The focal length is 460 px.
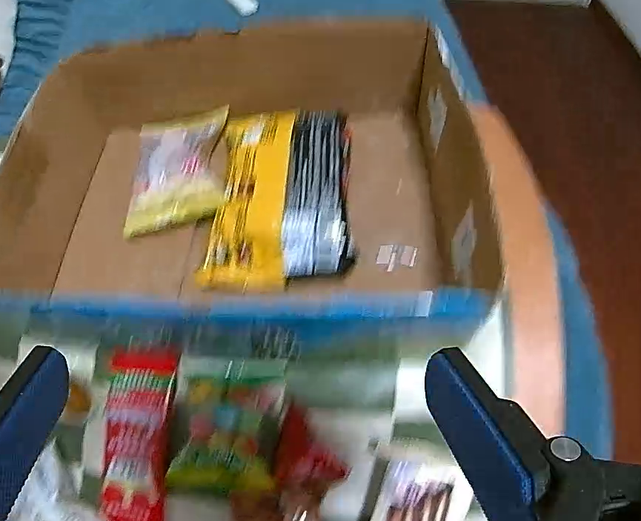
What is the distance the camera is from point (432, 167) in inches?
14.08

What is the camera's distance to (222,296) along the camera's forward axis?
1.059ft

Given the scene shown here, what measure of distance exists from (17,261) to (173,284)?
11.9cm

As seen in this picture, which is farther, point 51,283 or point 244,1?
point 244,1

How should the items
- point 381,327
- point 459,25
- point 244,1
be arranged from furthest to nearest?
point 459,25 > point 244,1 > point 381,327

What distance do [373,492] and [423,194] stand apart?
0.223 m

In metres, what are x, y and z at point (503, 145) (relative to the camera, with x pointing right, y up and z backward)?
(0.162, 0.095, -0.369)

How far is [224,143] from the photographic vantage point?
36.8cm

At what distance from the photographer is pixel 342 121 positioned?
1.177 feet

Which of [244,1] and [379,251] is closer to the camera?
[379,251]

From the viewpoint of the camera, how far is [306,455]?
270mm

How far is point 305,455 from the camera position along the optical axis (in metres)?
0.270

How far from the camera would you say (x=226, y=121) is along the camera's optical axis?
15.08 inches

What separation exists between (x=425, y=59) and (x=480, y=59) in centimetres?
135.8

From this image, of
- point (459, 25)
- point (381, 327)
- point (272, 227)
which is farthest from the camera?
point (459, 25)

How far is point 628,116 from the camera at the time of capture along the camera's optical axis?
1382mm

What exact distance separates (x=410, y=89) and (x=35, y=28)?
1143 millimetres

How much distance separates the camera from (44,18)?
97.7 centimetres

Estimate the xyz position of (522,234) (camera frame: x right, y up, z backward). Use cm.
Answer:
(14.8, 1.6, -31.2)

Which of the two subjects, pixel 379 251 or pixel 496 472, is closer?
pixel 496 472

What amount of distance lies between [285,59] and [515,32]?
1616 mm

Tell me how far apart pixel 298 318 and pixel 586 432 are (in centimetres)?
22.1

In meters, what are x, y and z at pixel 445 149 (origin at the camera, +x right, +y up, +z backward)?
(0.093, 0.079, -0.321)
